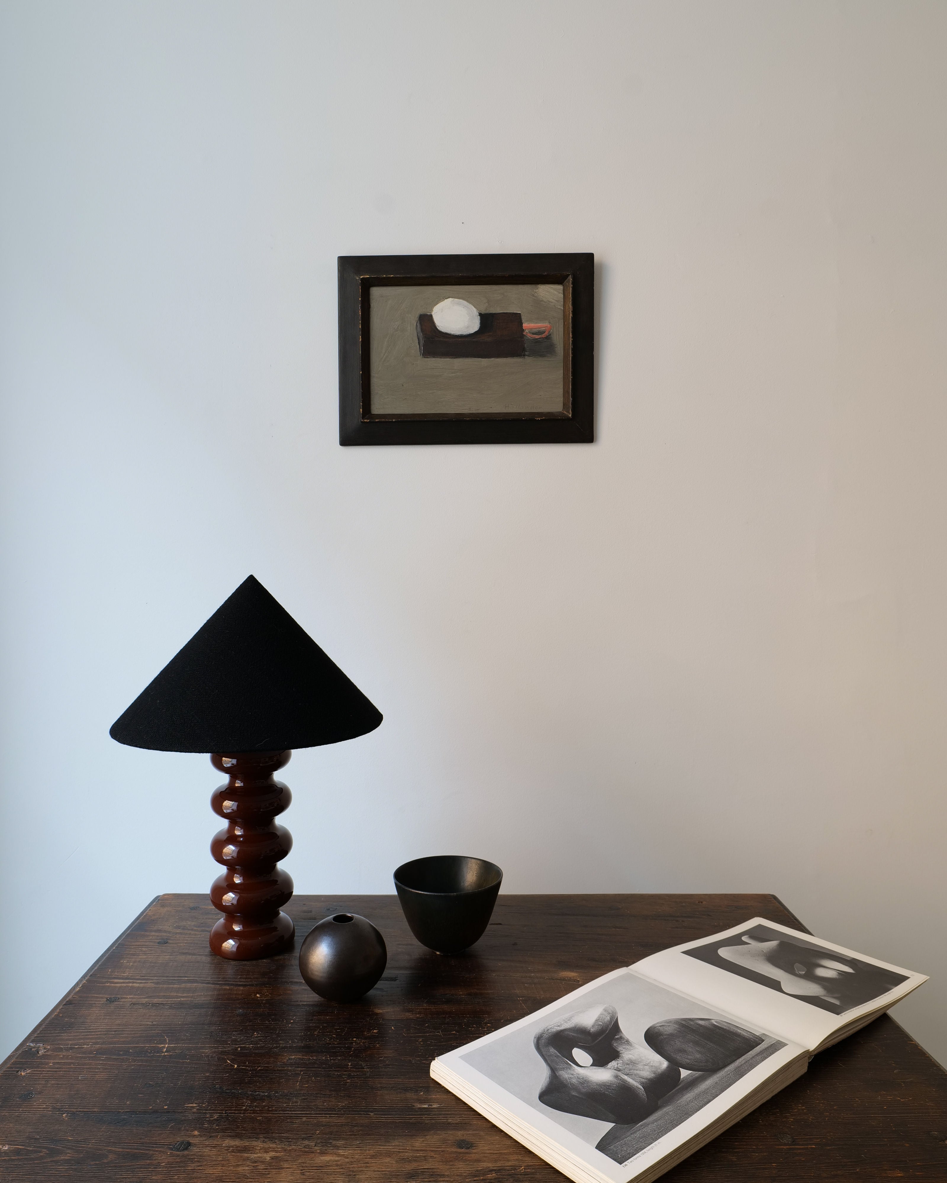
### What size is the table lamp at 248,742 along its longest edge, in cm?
45 centimeters.

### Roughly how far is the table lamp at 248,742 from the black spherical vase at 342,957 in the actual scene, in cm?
26 centimeters.

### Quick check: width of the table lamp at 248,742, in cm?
32 centimeters.

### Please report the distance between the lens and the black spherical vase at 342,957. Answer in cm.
130 centimeters.

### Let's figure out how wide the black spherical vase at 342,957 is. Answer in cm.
10 centimeters.

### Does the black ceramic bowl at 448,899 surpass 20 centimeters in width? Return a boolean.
False

